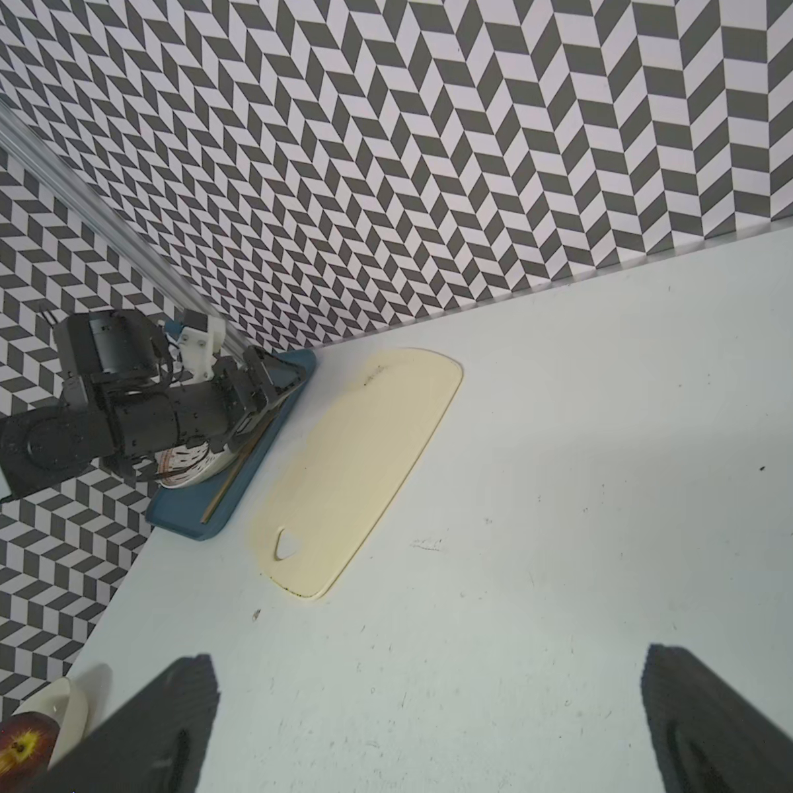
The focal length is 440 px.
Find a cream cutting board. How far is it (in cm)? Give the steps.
Position in the image: (353, 473)
Endpoints: (272, 580), (428, 351)
Apparent span = sqrt((428 - 272)^2 + (580 - 351)^2) = 277 px
Physical span ≈ 27.8 cm
Distance = focal length * physical span / apparent span = 440 * 27.8 / 277 = 44.2 cm
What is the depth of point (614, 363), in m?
0.37
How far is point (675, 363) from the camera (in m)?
0.34
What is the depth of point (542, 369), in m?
0.41
